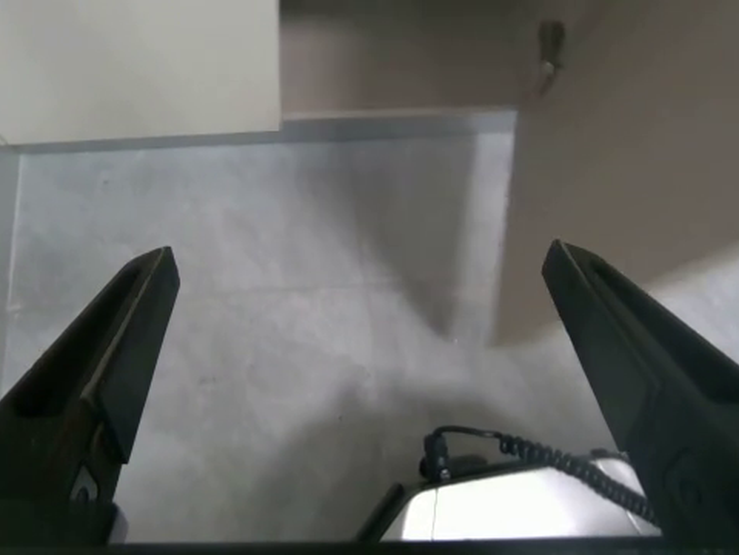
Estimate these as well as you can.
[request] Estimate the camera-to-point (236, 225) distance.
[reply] Maybe 30.6 in.
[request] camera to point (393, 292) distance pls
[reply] 31.0 in.
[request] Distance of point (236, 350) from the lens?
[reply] I'd say 28.2 in.
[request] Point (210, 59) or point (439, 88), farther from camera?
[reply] Point (439, 88) sits farther back.
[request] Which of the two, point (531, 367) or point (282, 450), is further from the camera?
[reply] Point (531, 367), by depth.
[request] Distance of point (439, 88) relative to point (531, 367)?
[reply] Estimated: 17.4 in.
